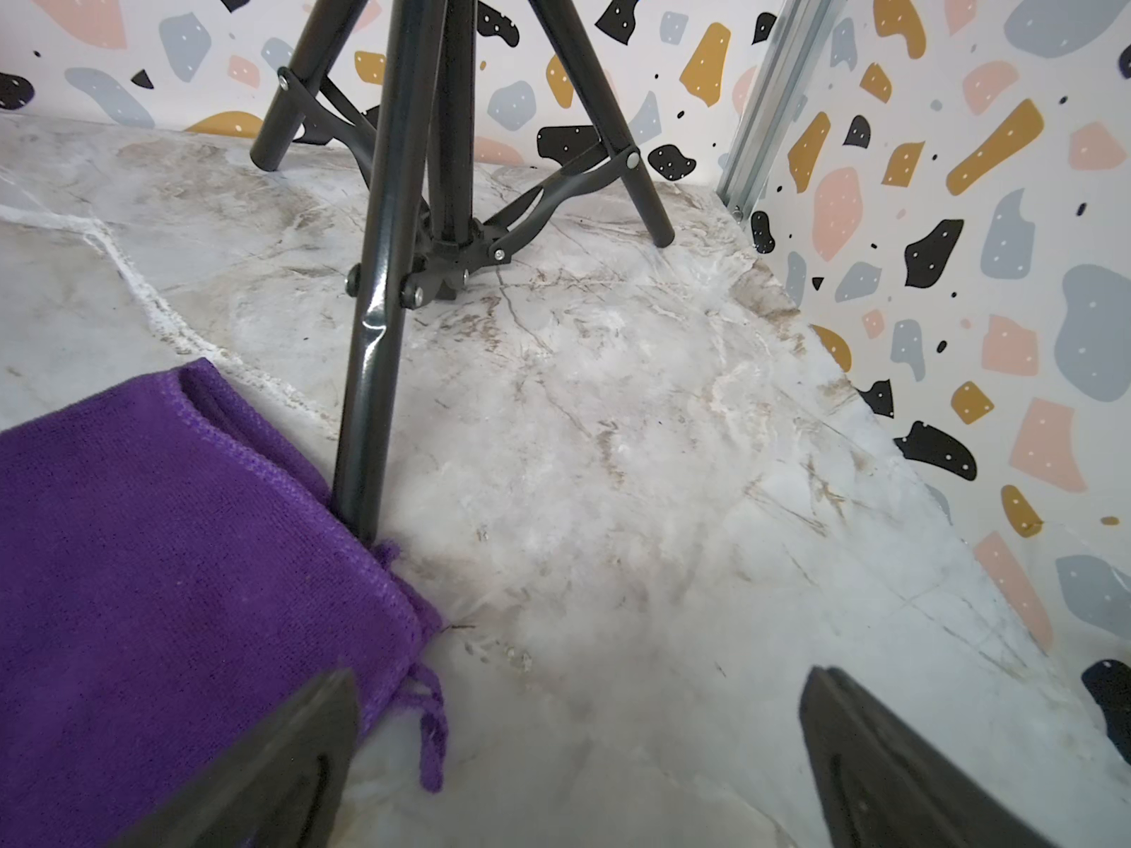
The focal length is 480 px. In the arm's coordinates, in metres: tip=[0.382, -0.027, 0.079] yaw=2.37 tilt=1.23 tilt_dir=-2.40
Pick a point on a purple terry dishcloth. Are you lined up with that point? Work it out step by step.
Purple terry dishcloth: at (97, 588)
Spot straight below the gripper: (548, 762)
Error right in the picture ≈ -0.137 m
Error up in the picture ≈ 0.033 m
Picture right, in the arm's axes = (cos(yaw), sin(yaw)) = (cos(2.37), sin(2.37)) = (-0.717, 0.697)
Picture up, in the arm's axes = (-sin(yaw), cos(yaw)) = (-0.697, -0.717)
Move = error right · picture right + error up · picture up = -0.137 · (-0.717, 0.697) + 0.033 · (-0.697, -0.717) = (0.075, -0.119) m
New position = tip + move = (0.382, -0.027) + (0.075, -0.119) = (0.457, -0.146) m
Distance to move = √(0.075² + (-0.119)²) = 0.141 m
Lined up (within 0.02 m)? 0.141 ≥ 0.02, so no
